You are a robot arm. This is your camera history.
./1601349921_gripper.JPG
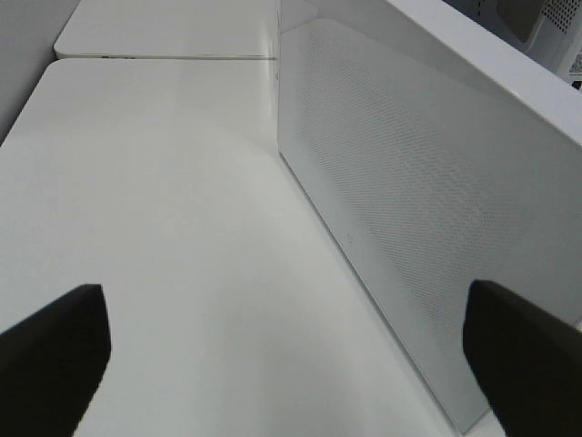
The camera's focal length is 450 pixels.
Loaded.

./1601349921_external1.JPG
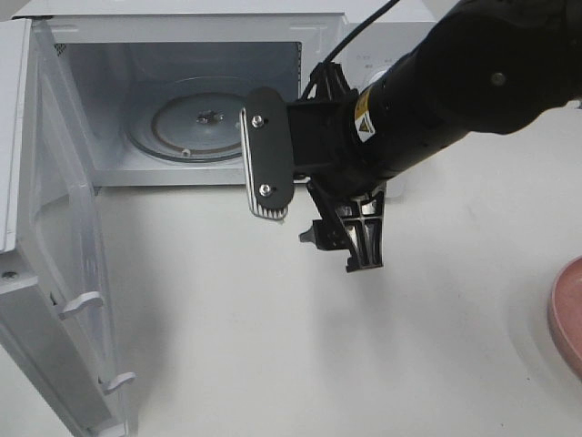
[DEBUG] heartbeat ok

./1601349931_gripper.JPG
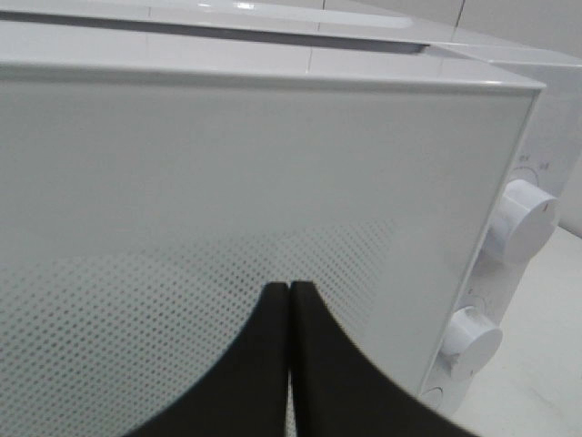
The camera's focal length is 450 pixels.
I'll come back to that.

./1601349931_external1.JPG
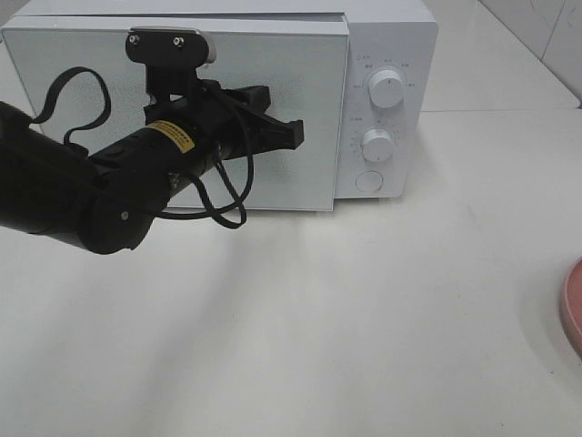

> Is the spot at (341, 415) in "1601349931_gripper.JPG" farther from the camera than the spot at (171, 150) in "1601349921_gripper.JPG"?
nope
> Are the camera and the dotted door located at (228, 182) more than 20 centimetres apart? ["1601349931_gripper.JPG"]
nope
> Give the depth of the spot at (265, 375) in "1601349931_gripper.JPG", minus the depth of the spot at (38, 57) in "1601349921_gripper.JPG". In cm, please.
-58.8 centimetres
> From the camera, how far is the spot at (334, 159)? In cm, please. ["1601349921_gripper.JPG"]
39.7 centimetres
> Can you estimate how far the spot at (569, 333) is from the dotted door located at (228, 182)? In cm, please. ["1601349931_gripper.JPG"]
42.6 centimetres
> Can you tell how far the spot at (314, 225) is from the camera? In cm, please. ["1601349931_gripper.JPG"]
14.2 centimetres
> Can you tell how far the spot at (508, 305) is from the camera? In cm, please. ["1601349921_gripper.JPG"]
10.2 centimetres
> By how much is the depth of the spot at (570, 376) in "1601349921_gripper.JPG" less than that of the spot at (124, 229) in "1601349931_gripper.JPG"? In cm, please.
3.5 centimetres
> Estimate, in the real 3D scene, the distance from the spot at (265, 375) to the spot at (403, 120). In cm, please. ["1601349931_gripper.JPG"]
9.3 centimetres
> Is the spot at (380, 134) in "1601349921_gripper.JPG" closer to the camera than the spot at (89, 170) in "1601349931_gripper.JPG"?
nope
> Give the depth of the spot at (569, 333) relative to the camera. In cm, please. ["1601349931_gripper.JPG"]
42.1 centimetres
